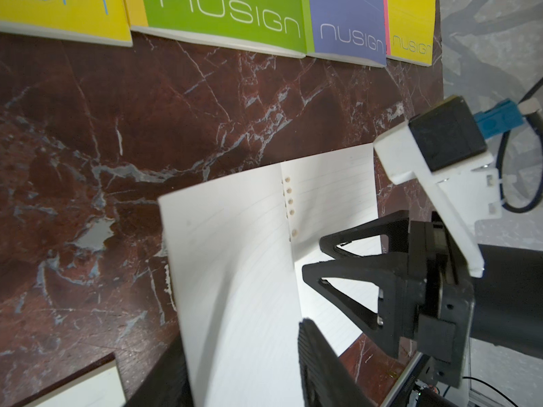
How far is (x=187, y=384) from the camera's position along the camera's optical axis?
7.7 cm

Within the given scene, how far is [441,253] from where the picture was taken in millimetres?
152

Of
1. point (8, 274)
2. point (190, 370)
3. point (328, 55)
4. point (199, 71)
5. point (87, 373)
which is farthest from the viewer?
point (328, 55)

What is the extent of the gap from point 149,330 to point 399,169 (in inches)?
7.23

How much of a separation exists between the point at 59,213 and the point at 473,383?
908 millimetres

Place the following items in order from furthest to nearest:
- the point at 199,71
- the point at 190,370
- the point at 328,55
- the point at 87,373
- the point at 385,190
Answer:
the point at 385,190 → the point at 328,55 → the point at 199,71 → the point at 87,373 → the point at 190,370

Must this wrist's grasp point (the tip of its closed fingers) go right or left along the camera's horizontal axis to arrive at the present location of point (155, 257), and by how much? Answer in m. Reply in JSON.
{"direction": "left", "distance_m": 0.066}

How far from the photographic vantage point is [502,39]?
443 mm

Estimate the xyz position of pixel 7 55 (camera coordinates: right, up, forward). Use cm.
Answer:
(-12.5, 6.6, 9.6)

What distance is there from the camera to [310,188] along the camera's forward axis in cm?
23.0

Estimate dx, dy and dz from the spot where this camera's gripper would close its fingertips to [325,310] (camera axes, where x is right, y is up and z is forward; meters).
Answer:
(0.066, -0.057, 0.156)

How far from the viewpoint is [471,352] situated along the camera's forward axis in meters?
0.615

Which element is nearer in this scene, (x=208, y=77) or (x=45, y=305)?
(x=45, y=305)

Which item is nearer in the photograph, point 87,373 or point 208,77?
point 87,373

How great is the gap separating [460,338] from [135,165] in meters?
0.204

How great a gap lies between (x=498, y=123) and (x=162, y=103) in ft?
0.616

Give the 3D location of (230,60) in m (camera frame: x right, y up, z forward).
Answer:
(-0.032, 0.102, 0.171)

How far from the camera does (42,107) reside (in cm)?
10.4

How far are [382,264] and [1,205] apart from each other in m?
0.209

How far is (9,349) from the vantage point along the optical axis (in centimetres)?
10.0

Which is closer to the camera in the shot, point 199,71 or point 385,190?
point 199,71

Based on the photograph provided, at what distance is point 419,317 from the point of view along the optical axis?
138 millimetres

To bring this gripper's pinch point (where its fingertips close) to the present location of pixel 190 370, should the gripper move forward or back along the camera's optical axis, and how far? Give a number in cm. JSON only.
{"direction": "back", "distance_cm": 1.7}

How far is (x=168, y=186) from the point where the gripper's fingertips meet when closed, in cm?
9.9

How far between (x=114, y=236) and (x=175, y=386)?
95 mm

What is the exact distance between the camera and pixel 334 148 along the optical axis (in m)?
0.254

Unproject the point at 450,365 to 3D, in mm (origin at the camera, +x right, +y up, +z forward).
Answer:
(99, -85, 138)
